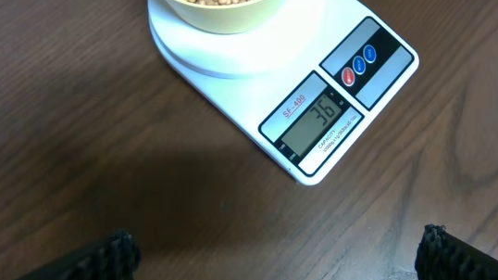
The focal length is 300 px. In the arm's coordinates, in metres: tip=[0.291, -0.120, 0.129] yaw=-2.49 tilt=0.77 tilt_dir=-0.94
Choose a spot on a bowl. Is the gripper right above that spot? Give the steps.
Bowl: pixel (225, 19)
Spot straight below the gripper: (274, 243)
Gap right in the image ≈ -0.036 m
Gap up in the image ≈ 0.148 m
Image right, in the arm's axes = (cos(yaw), sin(yaw)) = (cos(-2.49), sin(-2.49)) = (-0.795, -0.606)
Image up, in the arm's axes = (-sin(yaw), cos(yaw)) = (0.606, -0.795)
Move = gap right * image right + gap up * image up = -0.036 * (-0.795, -0.606) + 0.148 * (0.606, -0.795) = (0.118, -0.096) m
New position = tip + move = (0.291, -0.120) + (0.118, -0.096) = (0.409, -0.216) m
Distance to move = sqrt(0.118^2 + (-0.096)^2) = 0.152 m
Lined up (within 0.02 m)? 0.152 >= 0.02, so no
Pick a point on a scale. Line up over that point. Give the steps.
Scale: pixel (301, 77)
Spot straight below the gripper: (274, 243)
Gap right in the image ≈ 0.020 m
Gap up in the image ≈ 0.125 m
Image right, in the arm's axes = (cos(yaw), sin(yaw)) = (cos(-2.49), sin(-2.49)) = (-0.795, -0.606)
Image up, in the arm's axes = (-sin(yaw), cos(yaw)) = (0.606, -0.795)
Move = gap right * image right + gap up * image up = 0.020 * (-0.795, -0.606) + 0.125 * (0.606, -0.795) = (0.060, -0.111) m
New position = tip + move = (0.291, -0.120) + (0.060, -0.111) = (0.351, -0.231) m
Distance to move = sqrt(0.060^2 + (-0.111)^2) = 0.126 m
Lined up already (within 0.02 m)? 0.126 >= 0.02, so no
